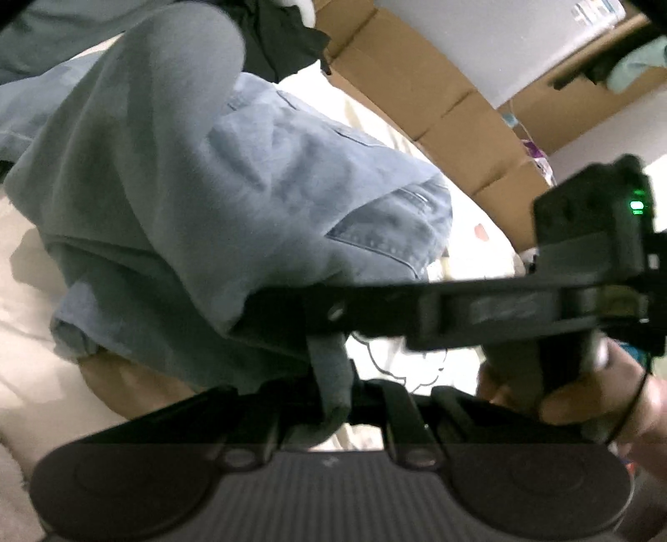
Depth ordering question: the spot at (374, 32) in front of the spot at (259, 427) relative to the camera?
no
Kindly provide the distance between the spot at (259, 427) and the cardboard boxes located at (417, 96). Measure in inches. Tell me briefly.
About 29.5 in, straight-line.
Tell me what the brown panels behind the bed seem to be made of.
They seem to be made of cardboard.
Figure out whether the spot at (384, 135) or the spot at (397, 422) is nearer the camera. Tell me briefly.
I'd say the spot at (397, 422).
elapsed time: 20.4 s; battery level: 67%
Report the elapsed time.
20.4 s
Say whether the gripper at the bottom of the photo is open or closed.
The gripper looks closed, with grey fabric pinched in it.
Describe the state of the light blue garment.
Crumpled and bunched up
